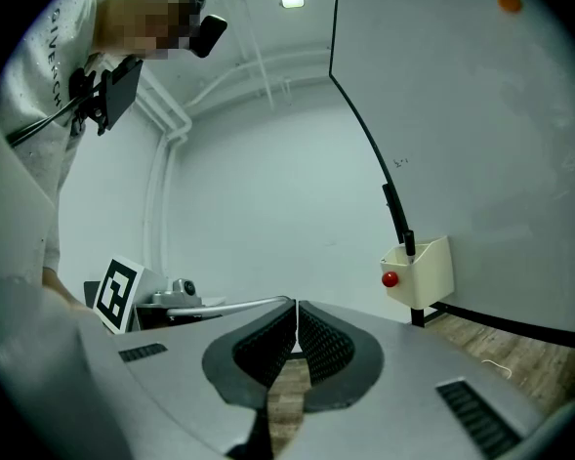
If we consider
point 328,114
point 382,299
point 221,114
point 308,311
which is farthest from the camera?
point 221,114

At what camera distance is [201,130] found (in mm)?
1964

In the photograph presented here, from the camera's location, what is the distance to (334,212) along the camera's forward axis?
145.9 centimetres

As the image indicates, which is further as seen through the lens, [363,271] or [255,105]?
[255,105]

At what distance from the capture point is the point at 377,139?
0.355 m

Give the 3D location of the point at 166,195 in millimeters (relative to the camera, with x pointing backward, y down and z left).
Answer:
(-1647, -443, 1625)

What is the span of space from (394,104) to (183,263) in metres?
2.240

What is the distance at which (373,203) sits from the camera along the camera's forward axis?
4.620ft

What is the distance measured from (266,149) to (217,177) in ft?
2.357

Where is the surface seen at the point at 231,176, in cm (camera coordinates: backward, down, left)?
(-171.8, -66.4, 69.7)

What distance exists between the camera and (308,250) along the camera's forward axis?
1.449 meters

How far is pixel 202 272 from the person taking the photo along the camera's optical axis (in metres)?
1.592

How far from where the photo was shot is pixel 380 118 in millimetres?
310

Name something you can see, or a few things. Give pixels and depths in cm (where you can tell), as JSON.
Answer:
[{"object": "marker", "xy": [409, 243]}, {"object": "box", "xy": [420, 271], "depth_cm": 19.5}]

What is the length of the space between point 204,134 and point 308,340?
2.786 meters

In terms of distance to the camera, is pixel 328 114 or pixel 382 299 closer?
pixel 382 299

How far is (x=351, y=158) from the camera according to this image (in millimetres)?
1515

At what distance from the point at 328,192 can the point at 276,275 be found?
1020mm
